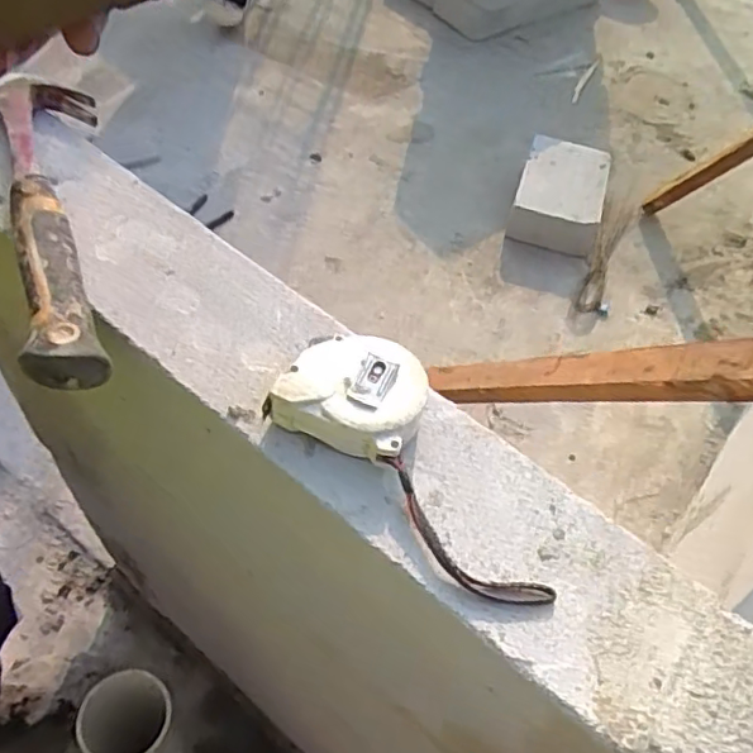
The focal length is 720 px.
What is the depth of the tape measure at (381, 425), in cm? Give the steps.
Edge pixels: (286, 368), (555, 599)
Physical span ~ 18.4 cm
Apparent span = sqrt((555 - 286)**2 + (599 - 368)**2) = 355 px
Distance = focal length * physical span / apparent span = 720 * 18.4 / 355 = 37.3 cm
